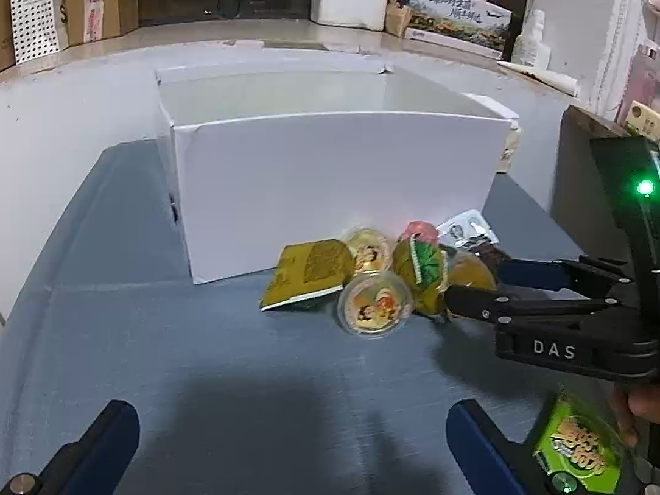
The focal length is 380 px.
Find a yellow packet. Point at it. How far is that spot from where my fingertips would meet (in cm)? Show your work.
Where the fingertips would meet: pixel (294, 391), depth ≈ 13.1 cm
Yellow packet: pixel (310, 270), depth ≈ 23.5 cm
Ahead = object depth − fingertip depth = 23.5 − 13.1 = 10.4 cm
Right of the fingertips ≈ 0.9 cm
Down from the fingertips ≈ -5.0 cm
Total distance = √(ahead² + right² + down²) = √(10.4² + 0.9² + (-5.0)²) = 11.6 cm
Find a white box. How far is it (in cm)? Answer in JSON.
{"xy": [276, 159], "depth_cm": 21.8}
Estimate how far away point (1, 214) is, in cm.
50.6
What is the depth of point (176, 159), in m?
0.20
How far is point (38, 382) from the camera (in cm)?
19.5
